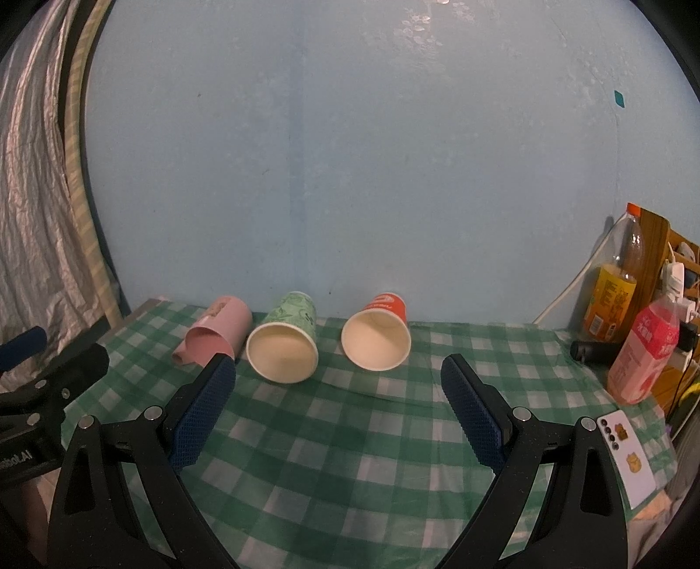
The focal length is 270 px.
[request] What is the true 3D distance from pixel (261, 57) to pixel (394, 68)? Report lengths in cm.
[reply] About 19.6 cm.
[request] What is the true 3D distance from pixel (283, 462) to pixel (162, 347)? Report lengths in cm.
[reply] About 27.7 cm.
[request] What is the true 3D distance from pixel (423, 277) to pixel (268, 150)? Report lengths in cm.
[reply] About 30.0 cm.
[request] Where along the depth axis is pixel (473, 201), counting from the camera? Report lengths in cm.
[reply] About 33.8 cm.
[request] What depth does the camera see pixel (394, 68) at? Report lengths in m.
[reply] About 0.273 m.
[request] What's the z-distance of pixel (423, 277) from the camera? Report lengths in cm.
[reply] About 40.0 cm.
